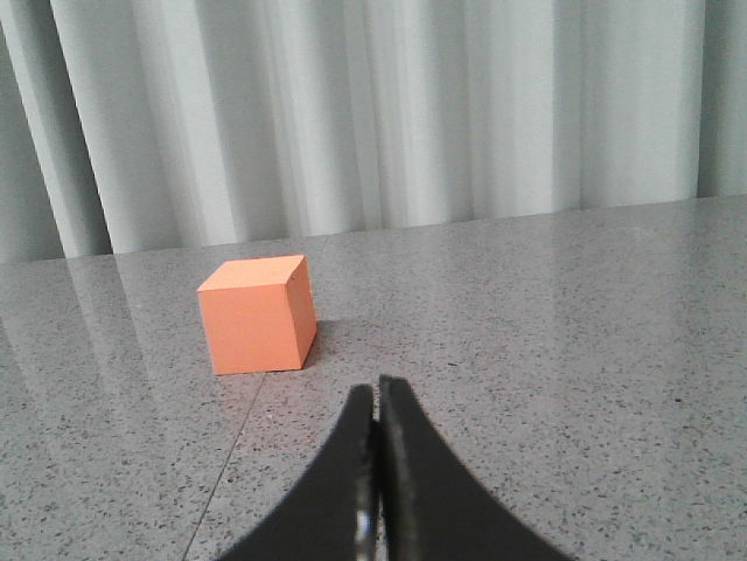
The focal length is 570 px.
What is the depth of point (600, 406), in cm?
30.7
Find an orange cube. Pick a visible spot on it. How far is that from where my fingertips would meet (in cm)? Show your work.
Where the fingertips would meet: at (384, 424), depth ≈ 11.7 cm
Orange cube: at (257, 313), depth ≈ 37.3 cm
Ahead = object depth - fingertip depth = 37.3 - 11.7 = 25.6 cm
Right of the fingertips ≈ -7.6 cm
Down from the fingertips ≈ -0.2 cm
Distance = √(ahead² + right² + down²) = √(25.6² + (-7.6)² + (-0.2)²) = 26.7 cm
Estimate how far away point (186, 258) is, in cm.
68.0
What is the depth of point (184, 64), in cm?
64.9
